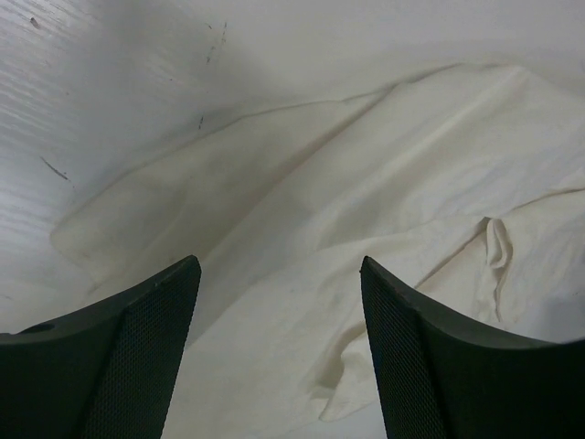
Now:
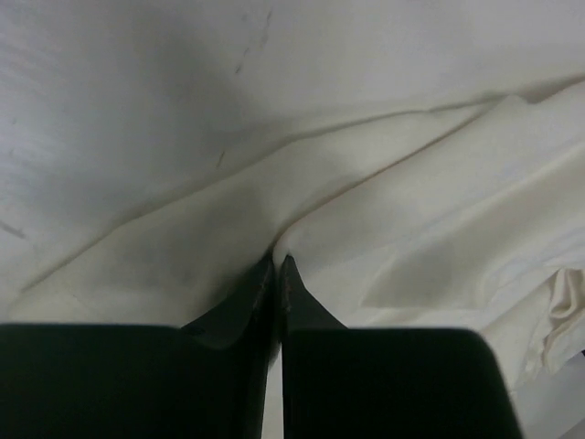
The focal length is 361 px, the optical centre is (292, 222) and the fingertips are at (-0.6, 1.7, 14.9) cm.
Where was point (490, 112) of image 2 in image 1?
[388, 95]
